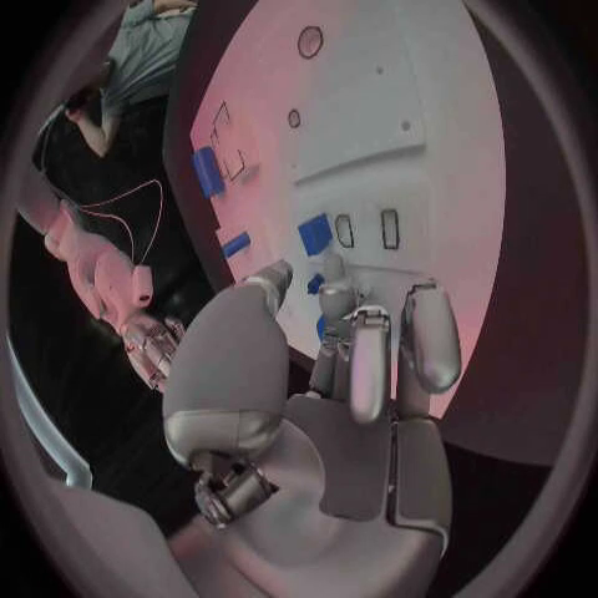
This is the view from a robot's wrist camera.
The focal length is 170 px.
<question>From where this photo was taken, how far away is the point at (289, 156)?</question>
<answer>128 millimetres</answer>
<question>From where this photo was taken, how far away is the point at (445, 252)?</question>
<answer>92 millimetres</answer>
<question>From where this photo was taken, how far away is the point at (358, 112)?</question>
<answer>80 millimetres</answer>
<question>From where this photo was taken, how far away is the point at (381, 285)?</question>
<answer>143 millimetres</answer>
